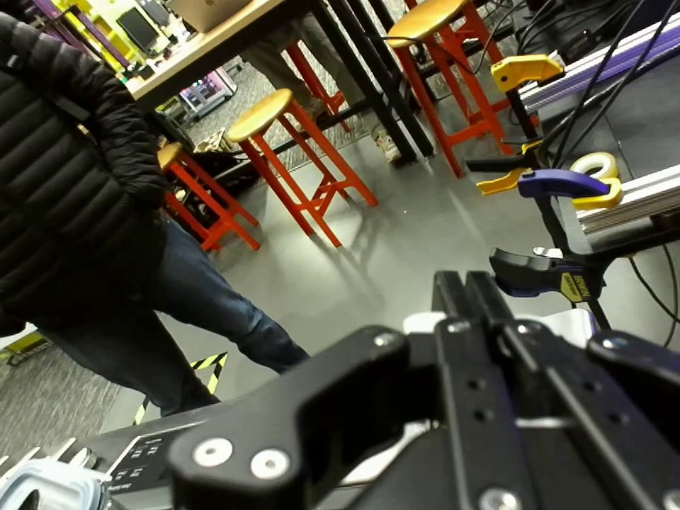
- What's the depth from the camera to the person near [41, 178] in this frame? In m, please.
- About 1.062 meters.
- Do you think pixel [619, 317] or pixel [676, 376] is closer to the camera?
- Pixel [676, 376].
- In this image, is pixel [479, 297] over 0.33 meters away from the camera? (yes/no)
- No.
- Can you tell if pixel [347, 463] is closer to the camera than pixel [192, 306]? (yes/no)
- Yes.
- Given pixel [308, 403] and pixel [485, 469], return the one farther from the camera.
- Pixel [308, 403].
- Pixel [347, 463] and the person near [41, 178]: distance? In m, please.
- About 1.134 meters.
